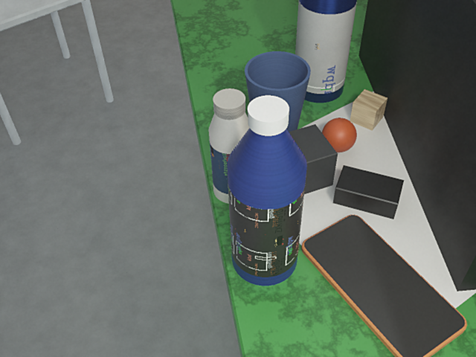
the cube near x=368, y=109 distance to camera	25.1 inches
the ball near x=340, y=134 distance to camera	23.6 inches
the block near x=368, y=192 distance to camera	21.8 inches
pixel x=111, y=242 distance to camera	65.0 inches
the bottle near x=266, y=195 distance to camera	16.4 inches
pixel x=2, y=226 distance to camera	66.9 inches
